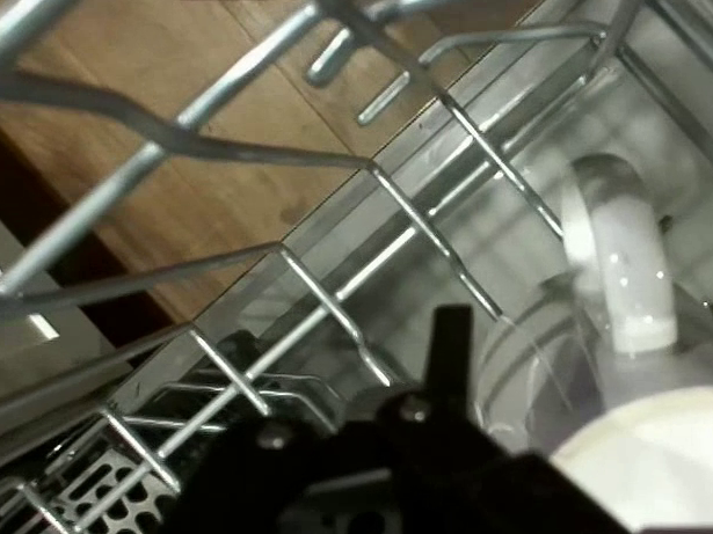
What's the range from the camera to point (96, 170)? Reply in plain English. 95.3 centimetres, roughly.
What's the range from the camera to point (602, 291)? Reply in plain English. 18.5 centimetres, roughly.
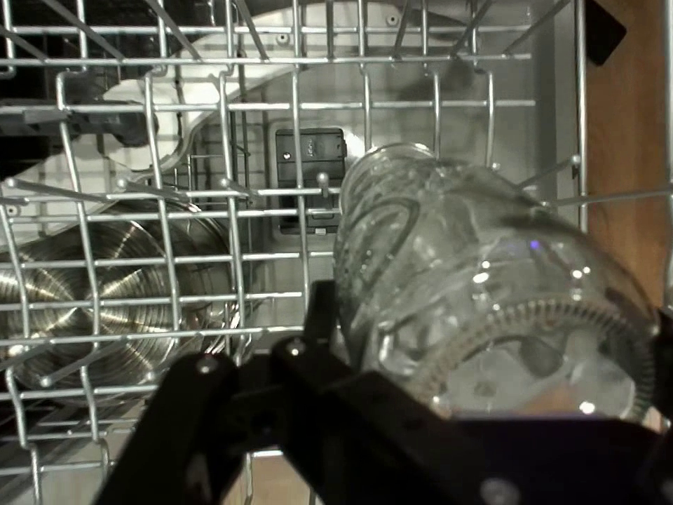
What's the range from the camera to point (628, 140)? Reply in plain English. 89.3 centimetres, roughly.
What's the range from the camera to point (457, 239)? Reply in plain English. 13.1 centimetres, roughly.
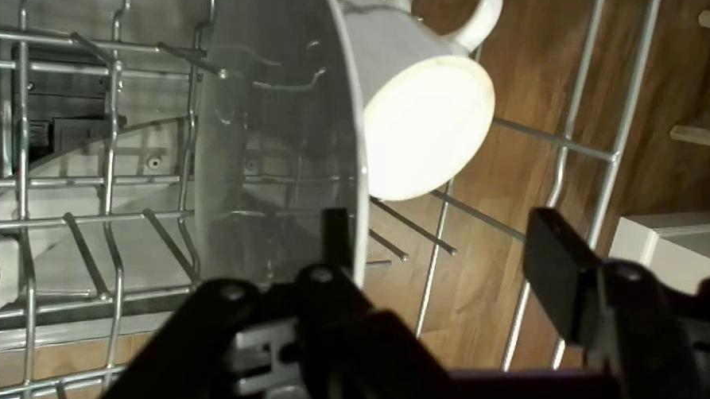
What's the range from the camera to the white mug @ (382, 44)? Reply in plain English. 26.7 centimetres, roughly.
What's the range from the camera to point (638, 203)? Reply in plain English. 167.9 centimetres, roughly.
